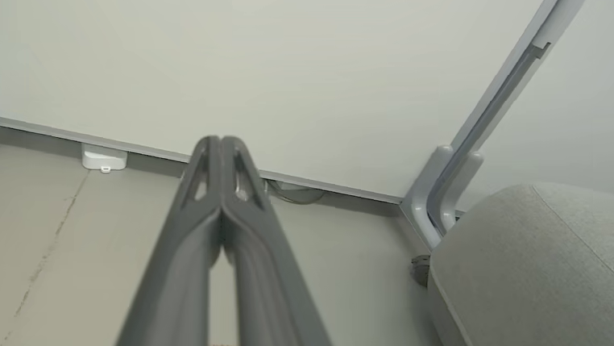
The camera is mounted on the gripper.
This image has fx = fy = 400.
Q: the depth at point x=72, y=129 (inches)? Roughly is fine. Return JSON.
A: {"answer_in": 29}
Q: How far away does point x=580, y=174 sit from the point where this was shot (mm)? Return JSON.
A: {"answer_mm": 1062}
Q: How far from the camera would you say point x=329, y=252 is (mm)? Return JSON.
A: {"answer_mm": 880}
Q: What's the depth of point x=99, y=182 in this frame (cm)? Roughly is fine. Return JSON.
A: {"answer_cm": 76}
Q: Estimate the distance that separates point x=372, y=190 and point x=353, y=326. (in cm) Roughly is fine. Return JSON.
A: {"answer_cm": 33}
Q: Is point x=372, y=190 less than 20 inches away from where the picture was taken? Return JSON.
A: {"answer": false}
